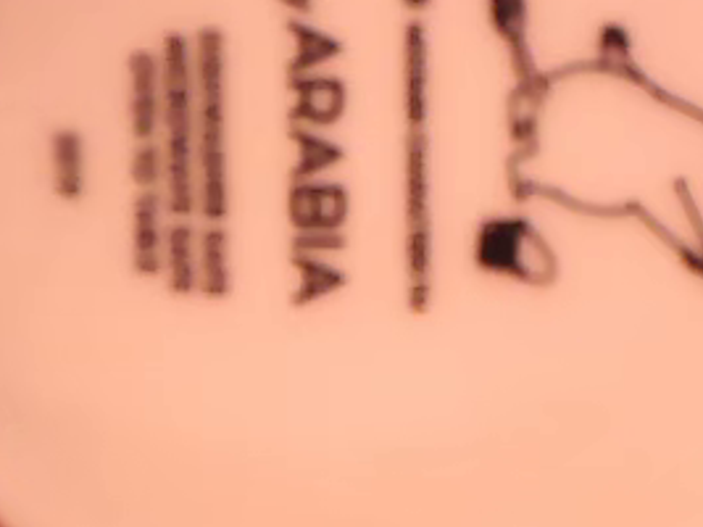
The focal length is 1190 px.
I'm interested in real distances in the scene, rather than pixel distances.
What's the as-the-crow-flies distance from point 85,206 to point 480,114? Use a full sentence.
The distance of point 85,206 from point 480,114 is about 1.0 inches.
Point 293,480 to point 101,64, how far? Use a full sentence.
Measured in 3D, the distance from point 293,480 to point 101,64 is 1.1 inches.
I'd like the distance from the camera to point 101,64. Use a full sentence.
Relative to the camera, point 101,64 sits at a depth of 3.1 inches.
